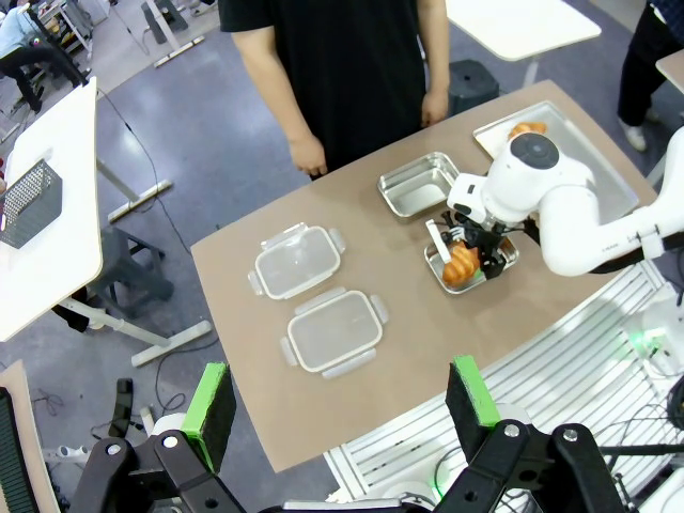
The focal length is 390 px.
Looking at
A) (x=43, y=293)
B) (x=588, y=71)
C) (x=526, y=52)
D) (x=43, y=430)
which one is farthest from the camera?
(x=588, y=71)

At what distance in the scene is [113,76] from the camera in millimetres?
3008

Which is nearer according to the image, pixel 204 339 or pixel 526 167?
pixel 526 167

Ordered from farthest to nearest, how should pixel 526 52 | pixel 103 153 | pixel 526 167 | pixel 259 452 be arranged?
pixel 103 153
pixel 259 452
pixel 526 52
pixel 526 167

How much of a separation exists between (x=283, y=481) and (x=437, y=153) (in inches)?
57.38

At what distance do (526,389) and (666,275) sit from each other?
1500mm

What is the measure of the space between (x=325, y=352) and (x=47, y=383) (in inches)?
85.69

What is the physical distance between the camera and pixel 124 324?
4.773 ft

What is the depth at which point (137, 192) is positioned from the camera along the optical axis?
7.456 ft

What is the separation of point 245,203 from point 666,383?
2.055 metres

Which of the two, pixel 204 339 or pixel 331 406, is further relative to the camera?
pixel 204 339

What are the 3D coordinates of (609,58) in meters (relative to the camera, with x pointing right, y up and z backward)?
(2.052, 1.564, -2.163)

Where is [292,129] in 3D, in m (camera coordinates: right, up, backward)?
(-0.117, 0.312, -0.873)

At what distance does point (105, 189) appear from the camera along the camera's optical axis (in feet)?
7.770

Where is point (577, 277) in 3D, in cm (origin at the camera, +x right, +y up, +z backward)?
(54.0, -3.4, -77.6)

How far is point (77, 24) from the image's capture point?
10.706 feet

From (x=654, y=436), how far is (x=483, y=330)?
0.621m

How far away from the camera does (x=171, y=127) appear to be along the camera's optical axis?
2.470 m

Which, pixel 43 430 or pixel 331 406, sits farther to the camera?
pixel 43 430

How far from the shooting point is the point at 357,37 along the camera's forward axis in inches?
29.20

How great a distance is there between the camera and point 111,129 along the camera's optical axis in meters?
2.621

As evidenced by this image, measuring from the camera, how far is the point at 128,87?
111.73 inches

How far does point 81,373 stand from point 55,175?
1268 mm
